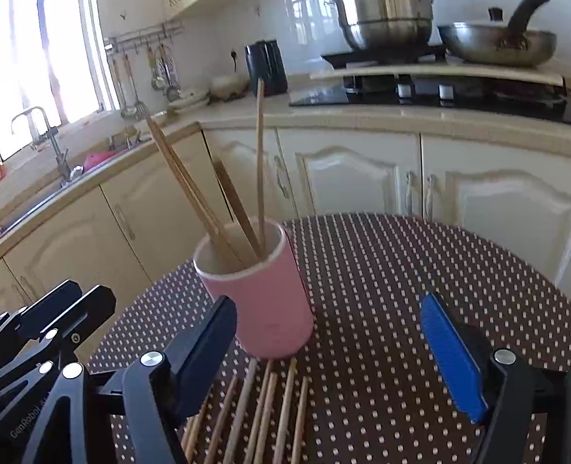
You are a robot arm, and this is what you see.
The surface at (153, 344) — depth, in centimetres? 32.1 cm
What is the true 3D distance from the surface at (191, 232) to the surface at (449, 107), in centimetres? 98.2 cm
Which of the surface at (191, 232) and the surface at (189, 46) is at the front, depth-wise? the surface at (191, 232)
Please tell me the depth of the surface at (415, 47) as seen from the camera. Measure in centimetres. 61.7 cm
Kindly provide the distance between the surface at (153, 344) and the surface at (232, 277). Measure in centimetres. 19.2 cm
